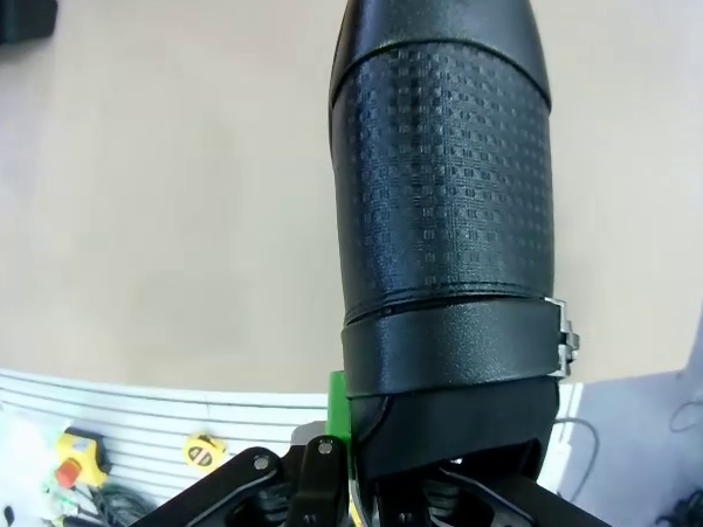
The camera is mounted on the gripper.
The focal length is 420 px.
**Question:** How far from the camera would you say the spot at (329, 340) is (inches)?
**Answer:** 14.7

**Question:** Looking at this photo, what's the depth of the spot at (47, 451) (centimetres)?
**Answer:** 56.1

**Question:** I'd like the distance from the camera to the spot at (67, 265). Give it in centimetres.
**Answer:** 36.3

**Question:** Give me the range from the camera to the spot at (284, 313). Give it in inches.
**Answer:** 14.5

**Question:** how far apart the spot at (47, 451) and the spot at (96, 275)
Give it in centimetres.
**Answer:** 47.7

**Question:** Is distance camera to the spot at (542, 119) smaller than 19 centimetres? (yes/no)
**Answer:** Yes.

